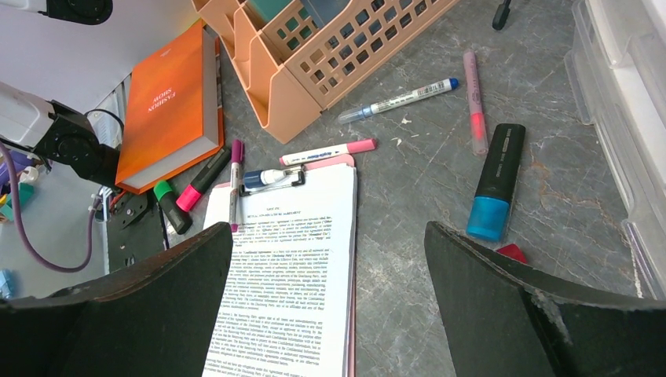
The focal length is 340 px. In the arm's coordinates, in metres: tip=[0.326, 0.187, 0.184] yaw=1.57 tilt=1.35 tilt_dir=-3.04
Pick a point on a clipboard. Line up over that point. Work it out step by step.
Clipboard: at (343, 159)
Where the gripper would land: (421, 287)
Gap right in the picture ≈ -0.068 m
Gap up in the picture ≈ 0.144 m
Picture right, in the arm's axes = (cos(yaw), sin(yaw)) = (cos(1.57), sin(1.57)) = (0.001, 1.000)
Picture up, in the arm's axes = (-sin(yaw), cos(yaw)) = (-1.000, 0.001)
Move = gap right * picture right + gap up * picture up = -0.068 * (0.001, 1.000) + 0.144 * (-1.000, 0.001) = (-0.144, -0.068) m
Goal = tip + move = (0.326, 0.187) + (-0.144, -0.068) = (0.182, 0.119) m
Length of the move = sqrt((-0.144)^2 + (-0.068)^2) = 0.159 m
Lined up before moving (within 0.02 m)? 0.159 >= 0.02, so no
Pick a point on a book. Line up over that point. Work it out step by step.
Book: at (174, 133)
Where the gripper would land: (421, 287)
Gap right in the picture ≈ -0.318 m
Gap up in the picture ≈ 0.234 m
Picture right, in the arm's axes = (cos(yaw), sin(yaw)) = (cos(1.57), sin(1.57)) = (0.001, 1.000)
Picture up, in the arm's axes = (-sin(yaw), cos(yaw)) = (-1.000, 0.001)
Move = gap right * picture right + gap up * picture up = -0.318 * (0.001, 1.000) + 0.234 * (-1.000, 0.001) = (-0.234, -0.318) m
Goal = tip + move = (0.326, 0.187) + (-0.234, -0.318) = (0.092, -0.131) m
Length of the move = sqrt((-0.234)^2 + (-0.318)^2) = 0.395 m
Lined up before moving (within 0.02 m)? 0.395 >= 0.02, so no
